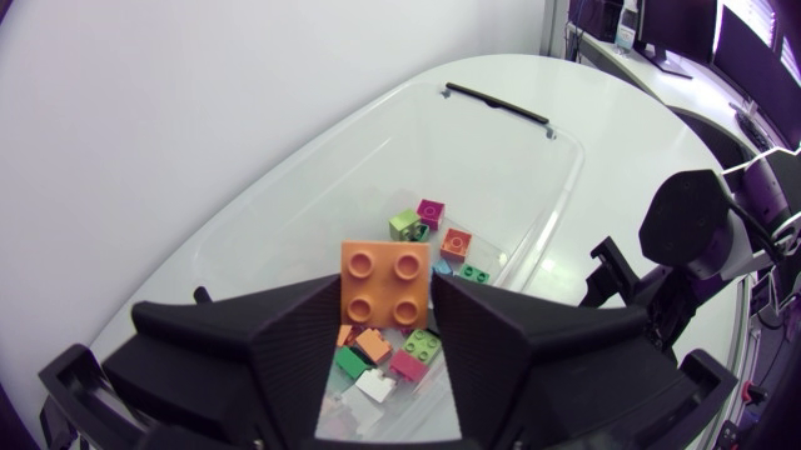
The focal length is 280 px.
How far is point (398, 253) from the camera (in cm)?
9.8
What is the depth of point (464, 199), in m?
0.337
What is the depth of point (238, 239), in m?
0.198
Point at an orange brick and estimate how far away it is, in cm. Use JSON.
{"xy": [384, 268], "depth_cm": 9.6}
